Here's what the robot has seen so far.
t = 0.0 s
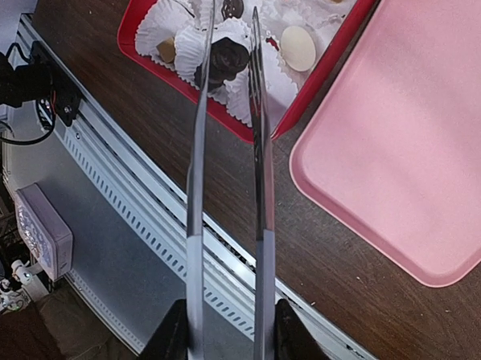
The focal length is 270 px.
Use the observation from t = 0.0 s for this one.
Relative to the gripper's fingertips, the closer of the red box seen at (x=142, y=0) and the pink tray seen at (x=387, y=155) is the pink tray.
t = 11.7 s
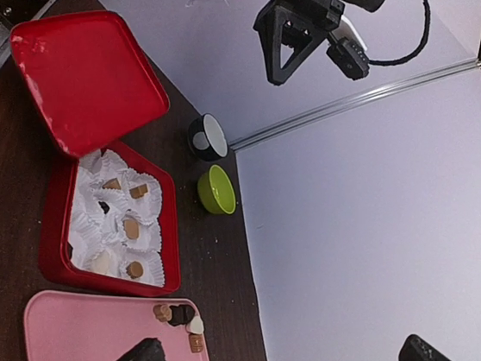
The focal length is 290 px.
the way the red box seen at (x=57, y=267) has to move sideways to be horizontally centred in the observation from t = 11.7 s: right.
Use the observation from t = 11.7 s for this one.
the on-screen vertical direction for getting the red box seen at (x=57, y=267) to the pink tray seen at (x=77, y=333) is down
